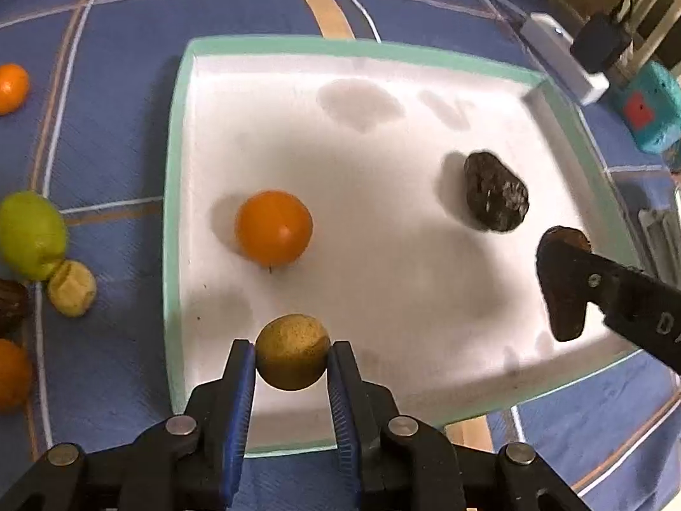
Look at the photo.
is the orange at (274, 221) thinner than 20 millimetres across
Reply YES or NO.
NO
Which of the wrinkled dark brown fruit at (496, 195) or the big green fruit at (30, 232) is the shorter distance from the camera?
the big green fruit
